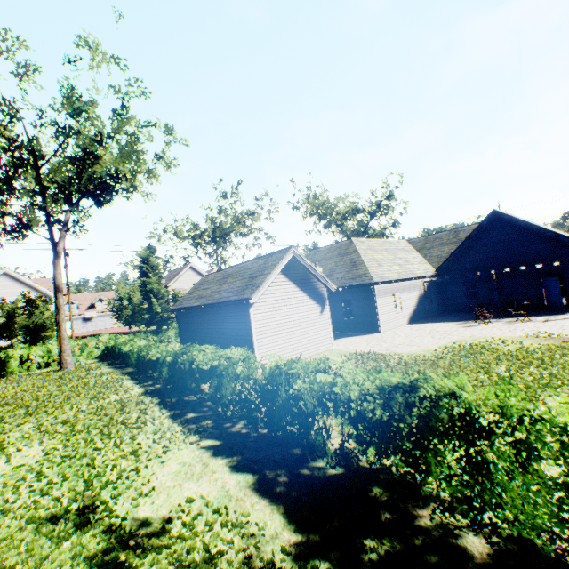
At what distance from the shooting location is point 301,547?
12.1 ft

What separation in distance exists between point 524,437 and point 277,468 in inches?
162

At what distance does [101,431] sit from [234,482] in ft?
14.9

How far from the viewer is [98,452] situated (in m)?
6.43

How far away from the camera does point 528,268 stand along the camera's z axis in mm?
19938

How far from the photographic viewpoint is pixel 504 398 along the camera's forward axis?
12.0ft

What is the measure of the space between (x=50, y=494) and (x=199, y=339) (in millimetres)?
13213

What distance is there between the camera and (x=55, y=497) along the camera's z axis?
4.70 meters

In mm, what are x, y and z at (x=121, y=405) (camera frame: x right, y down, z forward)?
(-5609, 4172, 9781)

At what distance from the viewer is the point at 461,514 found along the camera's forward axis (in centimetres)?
335

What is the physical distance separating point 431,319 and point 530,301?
6794mm

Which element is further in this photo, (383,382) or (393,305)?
(393,305)

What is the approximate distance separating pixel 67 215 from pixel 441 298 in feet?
107

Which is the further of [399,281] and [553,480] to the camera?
[399,281]

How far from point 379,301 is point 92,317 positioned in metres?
58.3

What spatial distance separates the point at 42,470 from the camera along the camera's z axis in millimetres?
5672

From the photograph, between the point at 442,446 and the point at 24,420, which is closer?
the point at 442,446

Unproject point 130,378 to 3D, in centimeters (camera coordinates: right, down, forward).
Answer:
(-774, 471, 1428)

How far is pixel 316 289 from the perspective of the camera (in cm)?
1591

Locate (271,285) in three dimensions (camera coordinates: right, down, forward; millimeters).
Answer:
(-634, 66, 13992)

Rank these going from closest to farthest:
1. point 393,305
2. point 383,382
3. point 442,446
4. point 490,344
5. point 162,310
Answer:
point 442,446
point 383,382
point 490,344
point 393,305
point 162,310

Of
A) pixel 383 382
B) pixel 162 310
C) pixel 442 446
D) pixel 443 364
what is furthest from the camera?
pixel 162 310

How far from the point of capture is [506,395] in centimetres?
373
